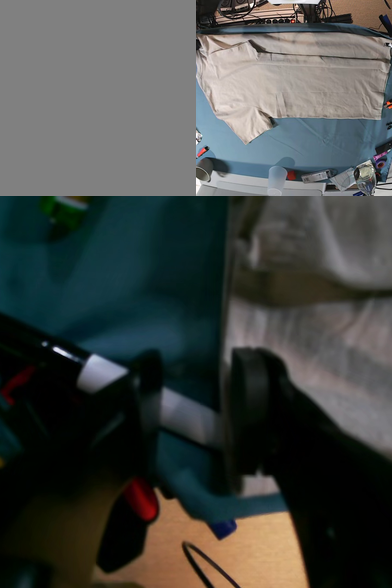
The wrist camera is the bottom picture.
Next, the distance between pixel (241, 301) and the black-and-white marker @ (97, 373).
67 millimetres
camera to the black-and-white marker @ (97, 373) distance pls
123 millimetres
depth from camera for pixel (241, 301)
123 millimetres
